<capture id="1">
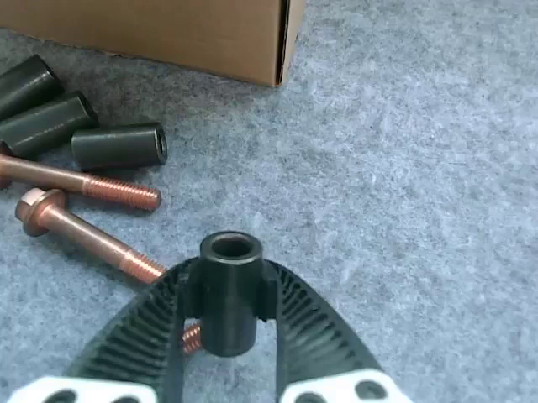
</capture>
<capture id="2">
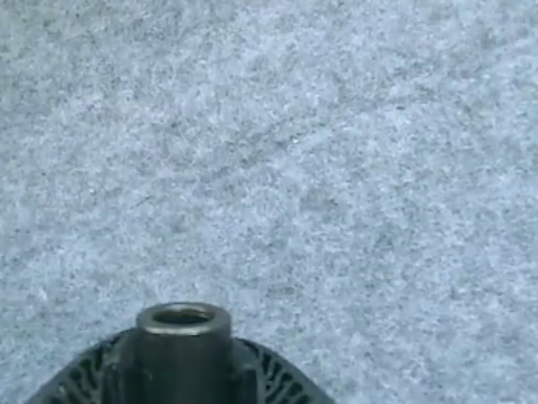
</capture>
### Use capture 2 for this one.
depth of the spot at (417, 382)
It's about 151 mm away.

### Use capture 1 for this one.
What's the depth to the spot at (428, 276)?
Approximately 149 mm.

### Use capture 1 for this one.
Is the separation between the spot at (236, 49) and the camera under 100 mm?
No.

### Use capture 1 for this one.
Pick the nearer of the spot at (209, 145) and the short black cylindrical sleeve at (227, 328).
The short black cylindrical sleeve at (227, 328) is closer to the camera.

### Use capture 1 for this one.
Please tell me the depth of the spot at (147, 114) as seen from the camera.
It's roughly 175 mm from the lens.

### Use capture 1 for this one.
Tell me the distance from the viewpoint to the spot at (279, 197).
Roughly 161 mm.

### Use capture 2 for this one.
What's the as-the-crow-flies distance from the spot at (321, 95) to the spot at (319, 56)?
Estimated: 15 mm.

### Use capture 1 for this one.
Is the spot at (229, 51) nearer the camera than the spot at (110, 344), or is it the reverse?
Looks like the spot at (110, 344).

